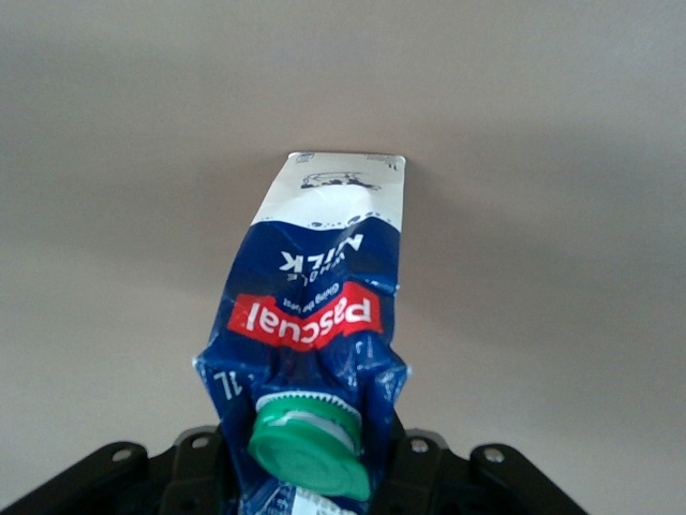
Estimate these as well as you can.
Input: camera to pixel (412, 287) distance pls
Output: Approx. 30.4 cm
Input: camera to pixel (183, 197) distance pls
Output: Approx. 28.5 cm
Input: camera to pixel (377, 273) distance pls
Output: Approx. 13.7 cm
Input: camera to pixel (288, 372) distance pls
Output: Approx. 11.5 cm
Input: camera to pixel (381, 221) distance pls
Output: Approx. 16.7 cm
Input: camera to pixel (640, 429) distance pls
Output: Approx. 35.5 cm
